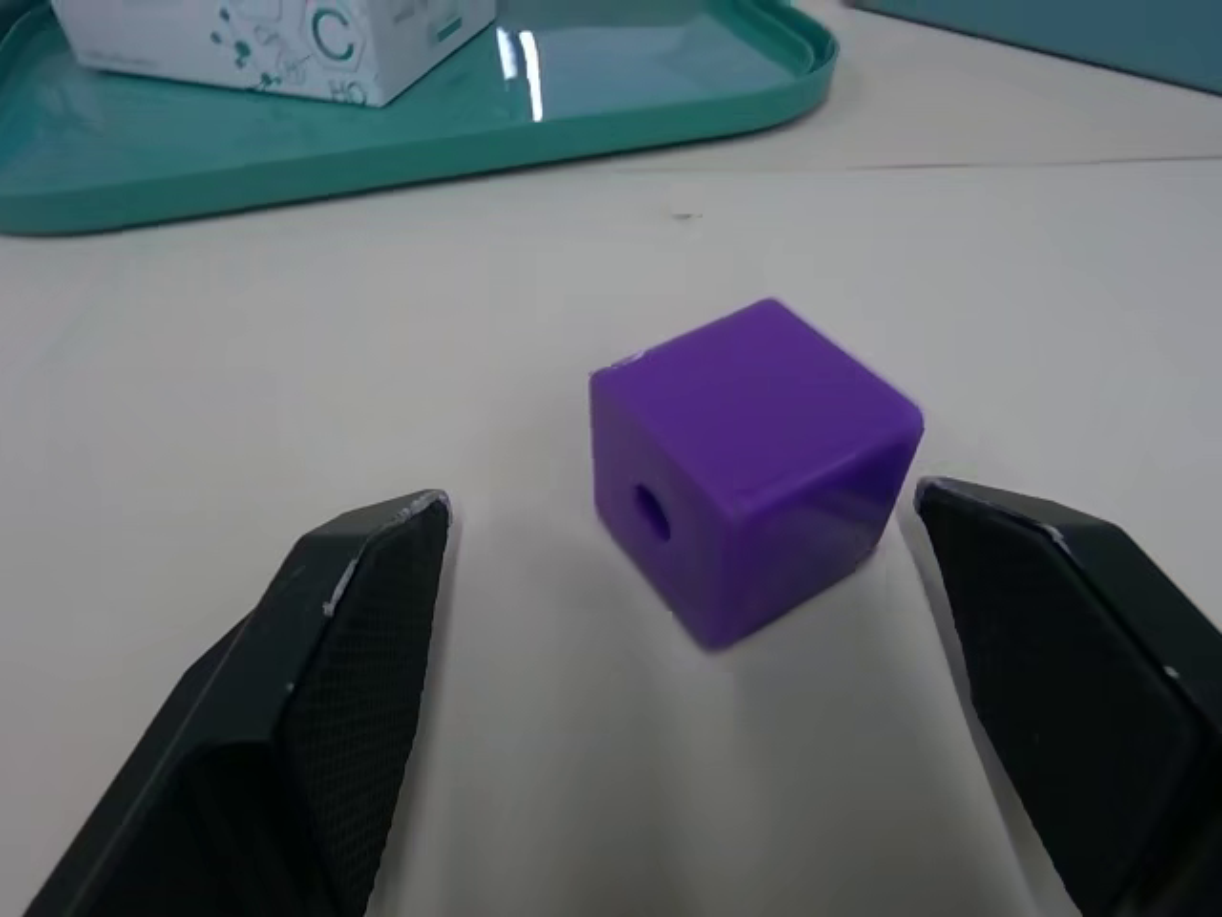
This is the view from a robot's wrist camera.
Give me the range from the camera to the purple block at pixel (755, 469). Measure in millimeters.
83 mm.
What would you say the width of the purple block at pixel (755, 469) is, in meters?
0.041 m.
